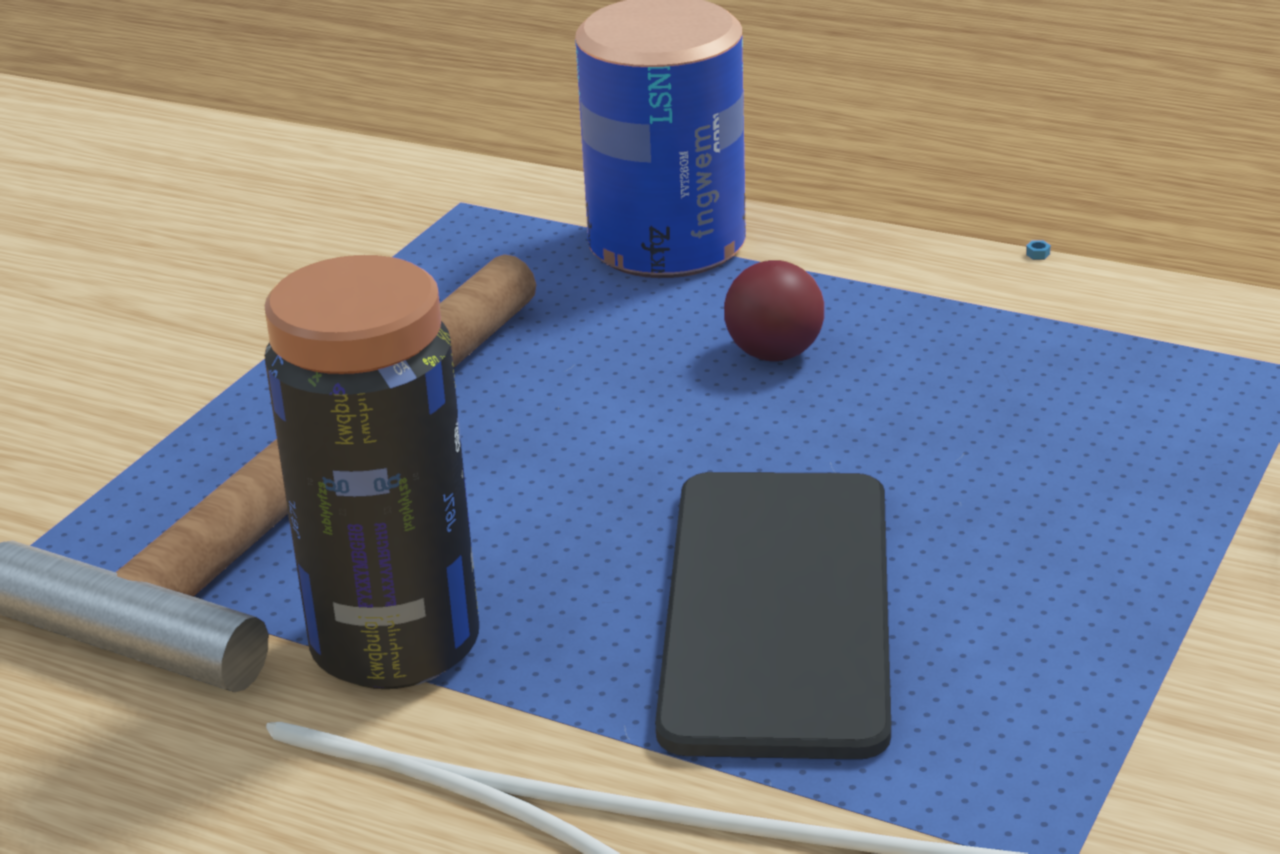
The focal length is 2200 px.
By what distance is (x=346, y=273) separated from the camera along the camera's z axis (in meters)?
0.714

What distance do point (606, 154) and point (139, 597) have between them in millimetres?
321

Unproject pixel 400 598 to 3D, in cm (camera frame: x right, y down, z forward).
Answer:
(-8.0, 5.7, 73.1)

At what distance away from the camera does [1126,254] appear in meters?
2.605

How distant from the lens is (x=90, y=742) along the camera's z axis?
74.1 centimetres

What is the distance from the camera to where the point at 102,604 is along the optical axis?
2.517 feet

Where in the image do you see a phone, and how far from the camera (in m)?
(777, 619), 0.769 m

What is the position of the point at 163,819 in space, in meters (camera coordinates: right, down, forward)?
(-0.153, 0.126, 0.707)

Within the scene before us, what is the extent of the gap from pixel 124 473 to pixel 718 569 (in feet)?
0.830

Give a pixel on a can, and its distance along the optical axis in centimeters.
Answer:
(662,136), 96.1 centimeters

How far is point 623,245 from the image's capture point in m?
0.996

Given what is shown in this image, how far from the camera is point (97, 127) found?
3.856ft

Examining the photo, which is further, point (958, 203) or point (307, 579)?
point (958, 203)

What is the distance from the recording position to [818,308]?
3.010ft

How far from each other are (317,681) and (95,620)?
81 millimetres

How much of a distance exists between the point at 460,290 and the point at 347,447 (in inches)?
10.20

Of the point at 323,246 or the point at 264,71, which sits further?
the point at 264,71

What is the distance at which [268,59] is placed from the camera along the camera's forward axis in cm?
323.0
